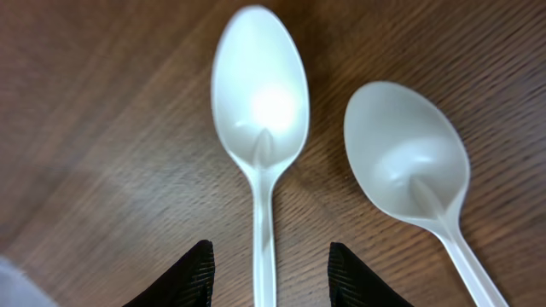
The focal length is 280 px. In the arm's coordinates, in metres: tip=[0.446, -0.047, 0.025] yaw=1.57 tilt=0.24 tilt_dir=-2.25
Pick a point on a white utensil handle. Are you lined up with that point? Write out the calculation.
White utensil handle: at (480, 292)
Going straight down, the gripper lands at: (284, 209)
Gap right in the picture: about 0.086 m
Gap up in the picture: about -0.030 m
Picture right, in the arm's axes = (cos(yaw), sin(yaw)) = (cos(1.57), sin(1.57)) = (0.001, 1.000)
Picture up, in the arm's axes = (-sin(yaw), cos(yaw)) = (-1.000, 0.001)
Move = gap right * picture right + gap up * picture up = 0.086 * (0.001, 1.000) + (-0.030) * (-1.000, 0.001) = (0.030, 0.086) m
New position = tip + move = (0.446, -0.047) + (0.030, 0.086) = (0.476, 0.039) m
Length of the move = sqrt(0.030^2 + 0.086^2) = 0.091 m
Lined up (within 0.02 m)? 0.091 >= 0.02, so no
